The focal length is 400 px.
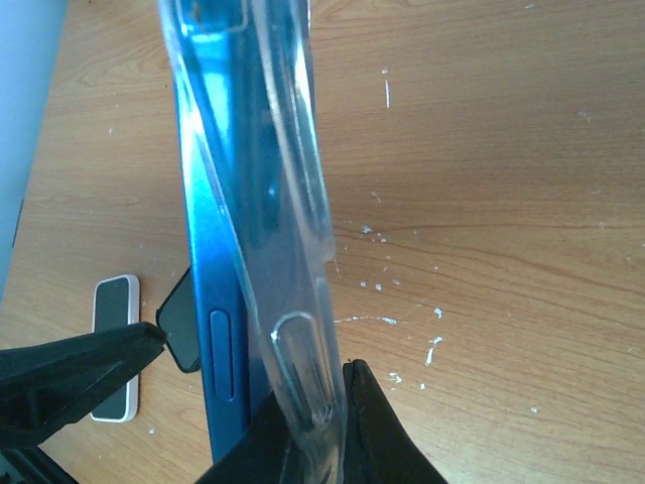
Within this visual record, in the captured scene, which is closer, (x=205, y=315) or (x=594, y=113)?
(x=205, y=315)

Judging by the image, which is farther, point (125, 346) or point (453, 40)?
point (453, 40)

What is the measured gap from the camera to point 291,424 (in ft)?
0.22

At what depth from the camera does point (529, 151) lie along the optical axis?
24.2 centimetres

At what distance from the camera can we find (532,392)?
0.728ft

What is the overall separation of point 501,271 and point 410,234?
6.4 cm

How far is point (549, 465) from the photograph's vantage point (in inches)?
8.37

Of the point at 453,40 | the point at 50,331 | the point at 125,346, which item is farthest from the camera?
the point at 50,331

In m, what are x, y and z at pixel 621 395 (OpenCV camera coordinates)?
(0.154, 0.080, 0.201)

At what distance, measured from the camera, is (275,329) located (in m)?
0.07

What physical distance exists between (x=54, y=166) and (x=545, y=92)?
64.3cm

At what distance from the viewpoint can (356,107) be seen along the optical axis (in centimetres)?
31.5

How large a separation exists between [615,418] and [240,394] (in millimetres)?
217

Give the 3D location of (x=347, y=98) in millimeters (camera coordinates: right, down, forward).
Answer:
(20, -115, 321)

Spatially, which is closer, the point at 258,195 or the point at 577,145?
the point at 258,195

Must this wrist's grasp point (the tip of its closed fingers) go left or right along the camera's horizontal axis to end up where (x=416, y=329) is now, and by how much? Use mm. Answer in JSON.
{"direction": "right", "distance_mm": 62}

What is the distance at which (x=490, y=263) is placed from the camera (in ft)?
0.80

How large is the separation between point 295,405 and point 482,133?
23.8 centimetres

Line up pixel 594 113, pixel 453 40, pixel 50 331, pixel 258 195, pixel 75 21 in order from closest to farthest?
pixel 258 195 → pixel 594 113 → pixel 453 40 → pixel 50 331 → pixel 75 21

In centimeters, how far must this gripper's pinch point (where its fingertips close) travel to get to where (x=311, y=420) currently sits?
2.2

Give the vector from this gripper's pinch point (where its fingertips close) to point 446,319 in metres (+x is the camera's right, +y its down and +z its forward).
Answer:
(0.079, 0.018, 0.158)

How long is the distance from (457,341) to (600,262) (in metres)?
0.09

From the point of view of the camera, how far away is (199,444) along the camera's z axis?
351 millimetres

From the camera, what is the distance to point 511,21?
0.26 metres

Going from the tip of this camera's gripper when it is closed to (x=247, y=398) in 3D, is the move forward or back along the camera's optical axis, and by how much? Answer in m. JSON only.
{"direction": "back", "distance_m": 0.019}

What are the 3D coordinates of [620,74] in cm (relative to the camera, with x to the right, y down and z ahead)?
(17.0, -9.5, 22.2)

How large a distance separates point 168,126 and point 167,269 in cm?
16.5
